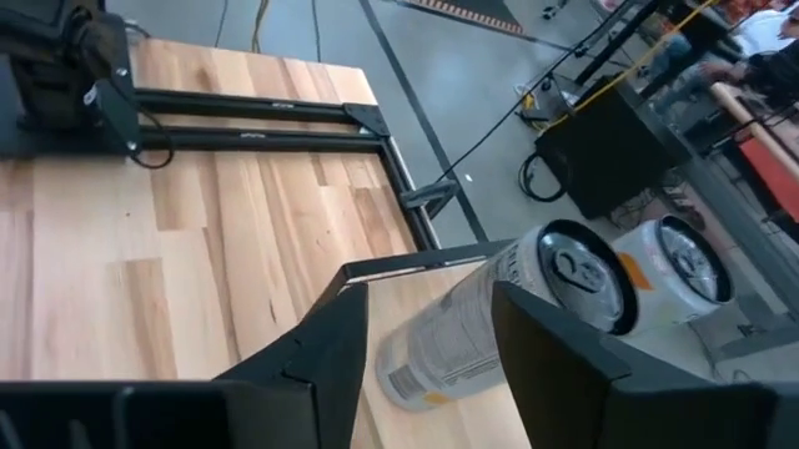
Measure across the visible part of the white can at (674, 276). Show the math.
Actual size ≈ 5.6 cm
Opposite edges: (661, 218), (685, 320)
Size in pixels = √((685 - 661)² + (320 - 218)²) = 105 px
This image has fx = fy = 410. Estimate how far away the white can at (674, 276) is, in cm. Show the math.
Distance from the camera = focal length · actual size / size in pixels = 410 · 5.6 / 105 = 21.9 cm
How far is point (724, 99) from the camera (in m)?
1.94
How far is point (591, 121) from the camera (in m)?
2.10
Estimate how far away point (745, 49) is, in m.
2.21
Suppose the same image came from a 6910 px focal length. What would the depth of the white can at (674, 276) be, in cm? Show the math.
Distance from the camera = focal length · actual size / size in pixels = 6910 · 5.6 / 105 = 368.5 cm
